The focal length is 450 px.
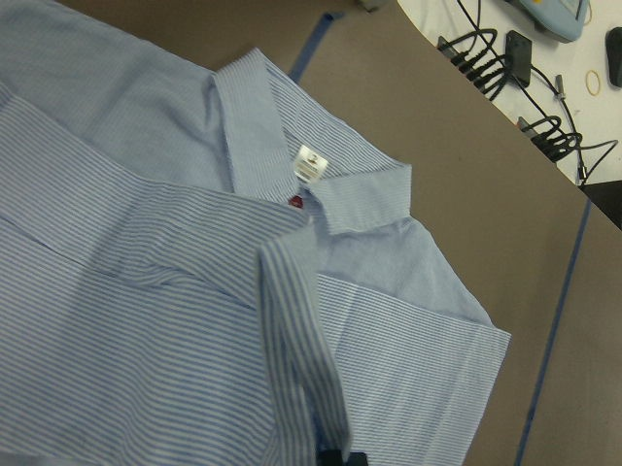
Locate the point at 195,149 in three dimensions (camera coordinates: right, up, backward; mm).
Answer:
(-78, 58, -306)

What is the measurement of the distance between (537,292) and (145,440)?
0.420m

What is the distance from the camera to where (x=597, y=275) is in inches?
22.08

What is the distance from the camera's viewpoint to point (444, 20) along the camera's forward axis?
1.925 feet

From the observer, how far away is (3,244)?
24.6 cm

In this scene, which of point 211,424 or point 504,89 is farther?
point 504,89

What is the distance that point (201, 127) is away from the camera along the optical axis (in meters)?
0.308

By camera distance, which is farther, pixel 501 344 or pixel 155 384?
pixel 501 344

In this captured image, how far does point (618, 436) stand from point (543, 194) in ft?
1.100

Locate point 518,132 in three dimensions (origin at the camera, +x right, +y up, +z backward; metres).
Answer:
(0.225, 0.112, -0.492)

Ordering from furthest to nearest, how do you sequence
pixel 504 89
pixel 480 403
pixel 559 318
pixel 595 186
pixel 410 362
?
pixel 595 186 → pixel 504 89 → pixel 559 318 → pixel 480 403 → pixel 410 362

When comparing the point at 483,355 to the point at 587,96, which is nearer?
the point at 483,355

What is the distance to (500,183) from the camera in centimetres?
47.3

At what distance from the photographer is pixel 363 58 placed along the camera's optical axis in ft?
1.262

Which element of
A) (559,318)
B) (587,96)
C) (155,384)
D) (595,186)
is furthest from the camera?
(587,96)

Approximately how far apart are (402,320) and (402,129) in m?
0.170

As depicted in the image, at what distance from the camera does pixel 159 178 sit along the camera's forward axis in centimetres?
29.3

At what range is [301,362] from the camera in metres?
0.156

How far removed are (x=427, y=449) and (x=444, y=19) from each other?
512 mm

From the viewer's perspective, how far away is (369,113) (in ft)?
1.267

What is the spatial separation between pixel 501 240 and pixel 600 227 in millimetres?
195

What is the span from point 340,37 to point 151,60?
159mm

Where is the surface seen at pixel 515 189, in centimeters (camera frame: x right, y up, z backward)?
(21.9, 4.9, -48.5)
